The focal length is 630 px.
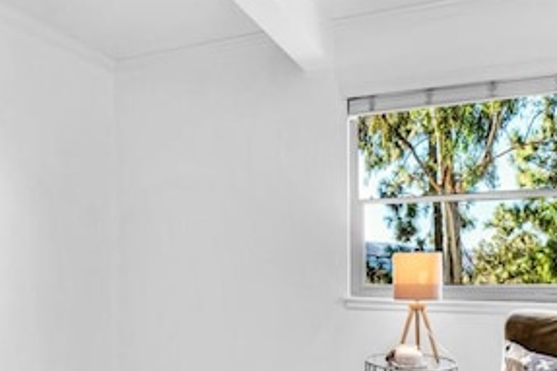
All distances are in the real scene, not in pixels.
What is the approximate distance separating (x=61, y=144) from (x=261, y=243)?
4.55ft

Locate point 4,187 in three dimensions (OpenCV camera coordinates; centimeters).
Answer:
(-151, 0, 332)

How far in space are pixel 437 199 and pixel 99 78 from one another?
2.31 meters

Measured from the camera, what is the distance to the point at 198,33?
4.00 m

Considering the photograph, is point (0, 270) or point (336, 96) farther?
point (336, 96)

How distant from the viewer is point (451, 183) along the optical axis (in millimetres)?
3721

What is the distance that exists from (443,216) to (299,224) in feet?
2.62

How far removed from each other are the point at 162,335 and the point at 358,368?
4.31 ft

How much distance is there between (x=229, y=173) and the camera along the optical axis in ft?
13.3

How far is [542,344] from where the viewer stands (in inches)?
107

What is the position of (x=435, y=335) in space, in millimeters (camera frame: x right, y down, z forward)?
(843, 828, 3566)

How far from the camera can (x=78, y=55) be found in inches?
159

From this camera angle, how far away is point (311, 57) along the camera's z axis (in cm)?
368

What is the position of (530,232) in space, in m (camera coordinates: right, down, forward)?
(1.30, 0.26, 3.58)

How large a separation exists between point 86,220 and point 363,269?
178 cm

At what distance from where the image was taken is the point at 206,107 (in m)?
4.15

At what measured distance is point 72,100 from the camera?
156 inches

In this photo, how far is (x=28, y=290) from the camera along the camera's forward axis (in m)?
3.44

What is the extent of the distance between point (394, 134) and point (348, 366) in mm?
1366

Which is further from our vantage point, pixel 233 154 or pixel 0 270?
pixel 233 154

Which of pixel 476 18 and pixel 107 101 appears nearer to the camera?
pixel 476 18
